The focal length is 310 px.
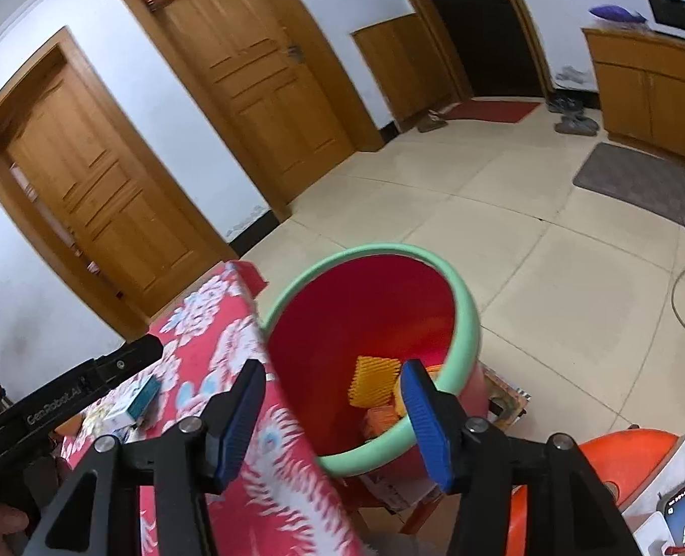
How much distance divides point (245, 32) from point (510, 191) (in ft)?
6.426

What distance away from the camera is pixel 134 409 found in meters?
0.266

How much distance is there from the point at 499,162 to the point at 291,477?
1574 mm

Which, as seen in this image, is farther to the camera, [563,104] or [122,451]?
[563,104]

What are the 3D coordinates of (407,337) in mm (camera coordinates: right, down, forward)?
(96, 88, 442)

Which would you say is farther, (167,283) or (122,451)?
(167,283)

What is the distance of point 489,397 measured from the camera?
39.2cm

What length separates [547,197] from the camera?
3.290 feet

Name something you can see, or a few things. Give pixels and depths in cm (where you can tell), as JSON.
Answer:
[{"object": "orange stool", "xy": [622, 450]}, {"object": "yellow foam net", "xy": [373, 380]}, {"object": "basin", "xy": [469, 309], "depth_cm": 22.2}]

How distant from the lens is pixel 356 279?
0.373 metres

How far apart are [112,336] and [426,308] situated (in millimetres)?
2102

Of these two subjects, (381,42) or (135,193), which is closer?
(135,193)

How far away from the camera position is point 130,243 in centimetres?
175.9

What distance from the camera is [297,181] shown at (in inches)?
85.79

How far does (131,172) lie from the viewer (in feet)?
5.098

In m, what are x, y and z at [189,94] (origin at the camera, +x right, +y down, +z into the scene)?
(-0.872, -1.074, 1.401)

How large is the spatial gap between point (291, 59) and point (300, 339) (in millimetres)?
2208

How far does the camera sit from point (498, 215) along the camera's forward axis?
1.072 meters
